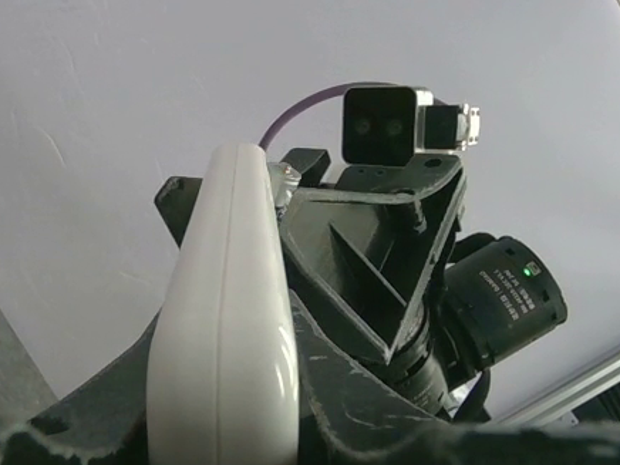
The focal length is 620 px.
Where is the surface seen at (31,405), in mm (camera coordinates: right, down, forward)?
(-333, 208, 703)

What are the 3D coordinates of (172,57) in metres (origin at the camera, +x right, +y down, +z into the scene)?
(-0.184, -0.233, 0.801)

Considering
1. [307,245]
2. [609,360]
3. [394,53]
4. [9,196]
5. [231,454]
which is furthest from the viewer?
[609,360]

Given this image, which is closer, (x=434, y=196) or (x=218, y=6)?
(x=434, y=196)

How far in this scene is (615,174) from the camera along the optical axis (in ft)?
2.993

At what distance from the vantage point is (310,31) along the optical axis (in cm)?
82.8

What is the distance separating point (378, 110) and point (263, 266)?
0.245m

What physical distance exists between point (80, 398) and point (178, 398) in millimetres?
18

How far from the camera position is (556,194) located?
90.1 cm

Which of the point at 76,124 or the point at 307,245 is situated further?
the point at 76,124

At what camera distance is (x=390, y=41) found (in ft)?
2.776

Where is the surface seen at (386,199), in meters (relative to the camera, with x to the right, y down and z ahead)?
(0.029, -0.013, 0.250)

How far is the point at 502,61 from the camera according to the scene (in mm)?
872

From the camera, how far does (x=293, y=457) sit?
7.5 cm

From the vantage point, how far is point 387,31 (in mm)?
844

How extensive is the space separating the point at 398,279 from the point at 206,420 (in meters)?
0.188

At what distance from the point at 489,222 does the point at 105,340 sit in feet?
1.824

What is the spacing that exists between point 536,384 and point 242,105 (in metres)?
0.578

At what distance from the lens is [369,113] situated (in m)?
0.330

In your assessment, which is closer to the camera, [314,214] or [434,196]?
[314,214]

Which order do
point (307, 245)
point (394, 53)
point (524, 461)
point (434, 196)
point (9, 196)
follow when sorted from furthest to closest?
1. point (394, 53)
2. point (9, 196)
3. point (434, 196)
4. point (307, 245)
5. point (524, 461)

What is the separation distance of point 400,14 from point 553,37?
21.7 centimetres

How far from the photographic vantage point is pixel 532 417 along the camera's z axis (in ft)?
3.000
